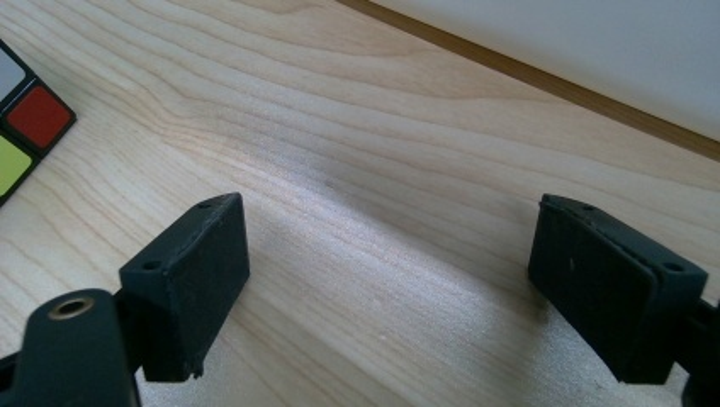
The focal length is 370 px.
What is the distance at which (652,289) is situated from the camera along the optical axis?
59mm

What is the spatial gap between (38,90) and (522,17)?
14.8cm

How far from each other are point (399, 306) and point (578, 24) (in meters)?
0.094

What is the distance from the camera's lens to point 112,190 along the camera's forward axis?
0.370 feet

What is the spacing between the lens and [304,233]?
10.7 centimetres

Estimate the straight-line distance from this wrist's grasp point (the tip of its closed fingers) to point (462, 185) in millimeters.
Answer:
26

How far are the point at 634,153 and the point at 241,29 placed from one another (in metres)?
0.149

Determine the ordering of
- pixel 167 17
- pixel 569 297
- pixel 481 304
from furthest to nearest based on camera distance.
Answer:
pixel 167 17, pixel 481 304, pixel 569 297

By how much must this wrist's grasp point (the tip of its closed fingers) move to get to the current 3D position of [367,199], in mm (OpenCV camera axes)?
(-6, -8, -1)

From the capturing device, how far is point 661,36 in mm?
96

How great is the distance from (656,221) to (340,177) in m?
0.095

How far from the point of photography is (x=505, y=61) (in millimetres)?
138

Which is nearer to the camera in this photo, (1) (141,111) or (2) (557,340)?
(2) (557,340)

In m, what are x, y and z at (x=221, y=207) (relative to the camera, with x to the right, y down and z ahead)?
(-0.030, 0.001, 0.081)

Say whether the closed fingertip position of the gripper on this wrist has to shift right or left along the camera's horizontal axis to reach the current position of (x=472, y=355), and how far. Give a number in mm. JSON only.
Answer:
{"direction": "right", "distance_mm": 20}

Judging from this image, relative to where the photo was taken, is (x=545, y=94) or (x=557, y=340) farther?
(x=545, y=94)

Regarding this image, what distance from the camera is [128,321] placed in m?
0.061

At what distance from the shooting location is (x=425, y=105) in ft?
0.421

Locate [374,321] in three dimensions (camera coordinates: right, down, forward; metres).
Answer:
(0.004, 0.031, 0.096)

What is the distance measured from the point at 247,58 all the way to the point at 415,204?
85 mm

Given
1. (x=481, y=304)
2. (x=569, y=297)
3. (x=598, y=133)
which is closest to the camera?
(x=569, y=297)

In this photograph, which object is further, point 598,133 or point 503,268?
point 598,133

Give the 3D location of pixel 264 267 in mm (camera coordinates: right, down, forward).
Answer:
(-26, 18, 102)

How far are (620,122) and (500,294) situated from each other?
7.8 centimetres

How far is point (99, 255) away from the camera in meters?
0.103

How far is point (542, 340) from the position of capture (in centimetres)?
9.4

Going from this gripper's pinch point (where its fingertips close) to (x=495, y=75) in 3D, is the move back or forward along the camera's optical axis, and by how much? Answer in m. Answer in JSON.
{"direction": "forward", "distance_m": 0.023}
